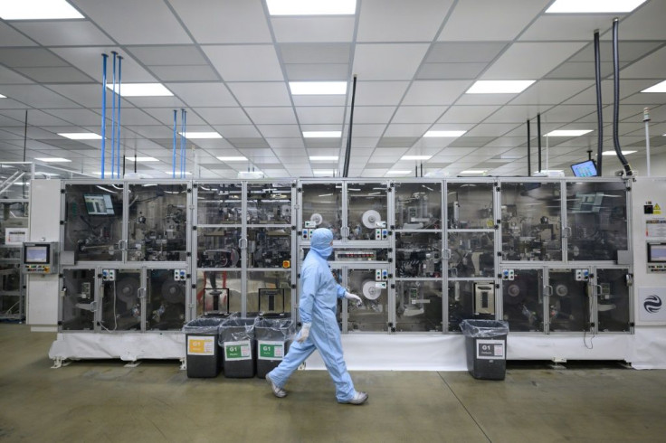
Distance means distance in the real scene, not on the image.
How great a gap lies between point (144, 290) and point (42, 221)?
143 centimetres

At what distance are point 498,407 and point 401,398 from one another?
0.74 m

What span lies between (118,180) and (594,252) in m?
4.95

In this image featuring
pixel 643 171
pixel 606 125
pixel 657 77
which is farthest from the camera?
pixel 643 171

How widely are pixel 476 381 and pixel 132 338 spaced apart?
3332 mm

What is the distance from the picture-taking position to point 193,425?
217 cm

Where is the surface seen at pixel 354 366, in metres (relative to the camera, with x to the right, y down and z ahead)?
(0.21, 1.43, 3.02)

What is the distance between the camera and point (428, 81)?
3354 mm

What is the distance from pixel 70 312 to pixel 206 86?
9.10 feet

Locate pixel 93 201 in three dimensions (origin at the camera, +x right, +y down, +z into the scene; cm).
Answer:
(-251, -21, 322)

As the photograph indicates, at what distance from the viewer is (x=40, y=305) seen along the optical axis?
3412 millimetres

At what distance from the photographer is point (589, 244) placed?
3.23 m

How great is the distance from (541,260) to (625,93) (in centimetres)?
243

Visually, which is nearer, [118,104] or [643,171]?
[118,104]

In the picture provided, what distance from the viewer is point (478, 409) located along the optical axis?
7.77ft

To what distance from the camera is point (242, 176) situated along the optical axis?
10.7 feet

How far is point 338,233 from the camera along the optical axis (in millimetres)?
3213

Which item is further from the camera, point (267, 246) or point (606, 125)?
point (606, 125)

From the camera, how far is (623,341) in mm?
3027

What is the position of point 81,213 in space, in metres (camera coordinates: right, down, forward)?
(-2.66, -0.08, 3.25)

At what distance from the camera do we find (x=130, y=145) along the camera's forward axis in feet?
18.9

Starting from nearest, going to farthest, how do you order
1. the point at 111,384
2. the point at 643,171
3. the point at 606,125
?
1. the point at 111,384
2. the point at 606,125
3. the point at 643,171
